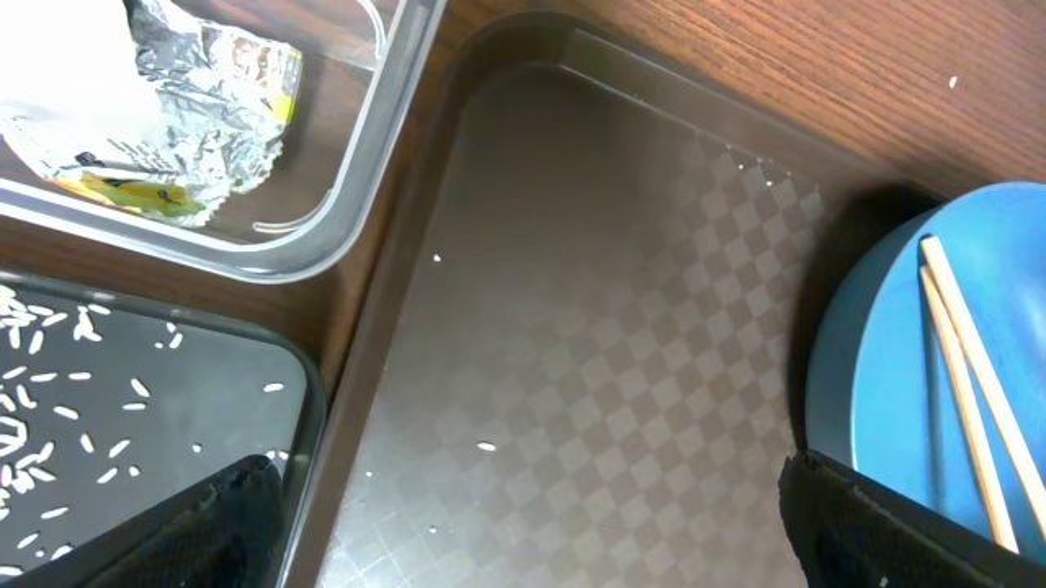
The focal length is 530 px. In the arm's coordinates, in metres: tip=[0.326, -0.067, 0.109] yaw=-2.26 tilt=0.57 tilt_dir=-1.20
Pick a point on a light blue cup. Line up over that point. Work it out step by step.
Light blue cup: pixel (885, 425)
Going straight down, the gripper lands at: (434, 392)
Error right in the image ~ 0.224 m
Error up in the image ~ -0.025 m
Image right, in the arm's axes = (cos(yaw), sin(yaw)) = (cos(-2.26), sin(-2.26)) = (-0.636, -0.772)
Image up, in the arm's axes = (-sin(yaw), cos(yaw)) = (0.772, -0.636)
Move = error right * image right + error up * image up = 0.224 * (-0.636, -0.772) + (-0.025) * (0.772, -0.636) = (-0.162, -0.157) m
Goal = tip + move = (0.326, -0.067) + (-0.162, -0.157) = (0.164, -0.224) m
Length of the move = sqrt((-0.162)**2 + (-0.157)**2) = 0.226 m
Already lined up (within 0.02 m)? 0.226 >= 0.02, so no
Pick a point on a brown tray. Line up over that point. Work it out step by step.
Brown tray: pixel (633, 227)
Going straight down, the gripper lands at: (434, 392)
Error right in the image ~ 0.084 m
Error up in the image ~ 0.068 m
Image right, in the arm's axes = (cos(yaw), sin(yaw)) = (cos(-2.26), sin(-2.26)) = (-0.636, -0.772)
Image up, in the arm's axes = (-sin(yaw), cos(yaw)) = (0.772, -0.636)
Move = error right * image right + error up * image up = 0.084 * (-0.636, -0.772) + 0.068 * (0.772, -0.636) = (-0.001, -0.108) m
Goal = tip + move = (0.326, -0.067) + (-0.001, -0.108) = (0.325, -0.175) m
Length of the move = sqrt((-0.001)**2 + (-0.108)**2) = 0.108 m
Already lined up (within 0.02 m)? 0.108 >= 0.02, so no
